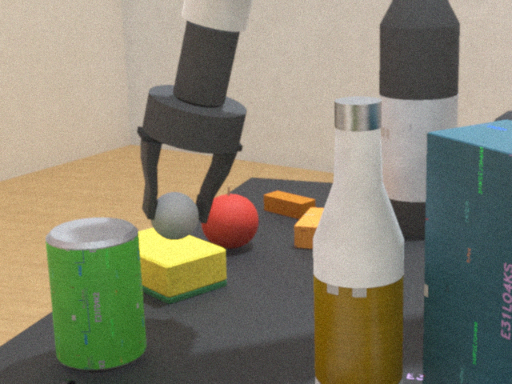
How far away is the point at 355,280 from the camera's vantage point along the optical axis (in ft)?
1.973

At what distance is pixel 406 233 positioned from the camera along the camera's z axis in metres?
1.066

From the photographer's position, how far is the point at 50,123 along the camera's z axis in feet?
17.189

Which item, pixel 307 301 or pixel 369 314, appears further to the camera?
pixel 307 301

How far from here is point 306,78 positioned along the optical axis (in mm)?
4922

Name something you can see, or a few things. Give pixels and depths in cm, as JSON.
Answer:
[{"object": "sponge", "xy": [180, 266], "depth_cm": 88.8}, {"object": "bottle", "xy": [358, 259], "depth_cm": 59.7}]

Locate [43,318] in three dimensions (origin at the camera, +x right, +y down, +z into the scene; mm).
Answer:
(-195, 117, 866)

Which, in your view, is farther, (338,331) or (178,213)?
(178,213)

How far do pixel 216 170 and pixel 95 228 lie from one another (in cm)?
12.5

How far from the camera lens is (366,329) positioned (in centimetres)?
61.0

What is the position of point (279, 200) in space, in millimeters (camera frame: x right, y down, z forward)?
(29, 10, 1157)

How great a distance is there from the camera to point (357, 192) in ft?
1.966

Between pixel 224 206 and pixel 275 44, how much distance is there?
4.054m

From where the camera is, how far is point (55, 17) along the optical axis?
517.0 centimetres

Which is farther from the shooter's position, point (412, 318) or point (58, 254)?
point (412, 318)

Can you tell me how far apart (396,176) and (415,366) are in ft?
1.136

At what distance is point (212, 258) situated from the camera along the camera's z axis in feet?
2.992

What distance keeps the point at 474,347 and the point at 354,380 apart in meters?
0.082
